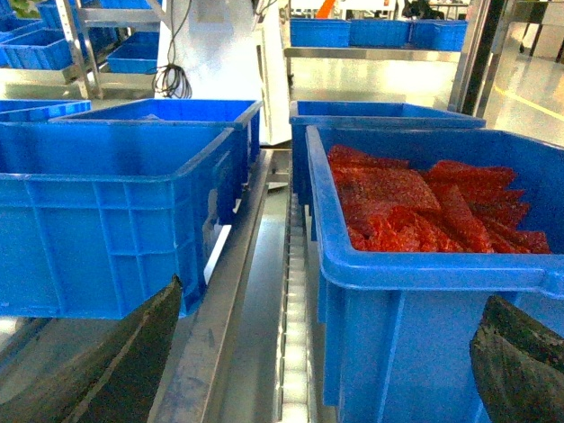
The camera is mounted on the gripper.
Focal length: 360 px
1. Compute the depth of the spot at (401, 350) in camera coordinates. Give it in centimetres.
22.4 centimetres.
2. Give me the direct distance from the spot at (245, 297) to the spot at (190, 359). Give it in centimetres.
13.5 centimetres.
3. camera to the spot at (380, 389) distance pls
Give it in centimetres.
23.7 centimetres.
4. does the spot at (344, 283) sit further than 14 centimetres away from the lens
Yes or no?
Yes.
